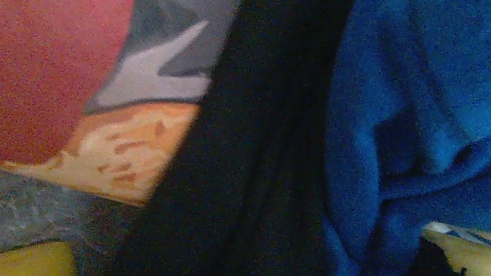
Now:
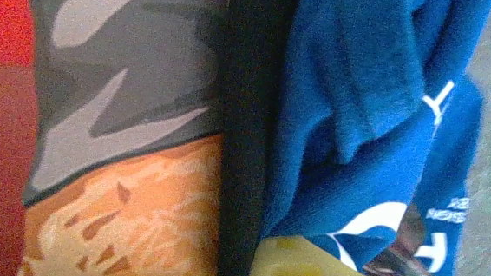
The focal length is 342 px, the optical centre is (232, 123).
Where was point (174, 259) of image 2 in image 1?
moved
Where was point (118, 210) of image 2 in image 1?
moved
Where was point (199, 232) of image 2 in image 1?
moved
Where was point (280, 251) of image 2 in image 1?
moved
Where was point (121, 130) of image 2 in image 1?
moved
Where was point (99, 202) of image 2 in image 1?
moved
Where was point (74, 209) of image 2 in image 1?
moved
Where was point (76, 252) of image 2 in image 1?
moved
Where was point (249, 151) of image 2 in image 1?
moved
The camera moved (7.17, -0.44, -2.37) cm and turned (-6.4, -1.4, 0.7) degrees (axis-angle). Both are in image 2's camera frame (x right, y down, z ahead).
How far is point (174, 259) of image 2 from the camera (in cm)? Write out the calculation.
Same point in image 1: it moved, so can't triangulate
Estimated depth: about 6.7 cm
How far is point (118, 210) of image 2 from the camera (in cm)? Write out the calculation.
Same point in image 1: it moved, so can't triangulate
Estimated depth: about 6.5 cm
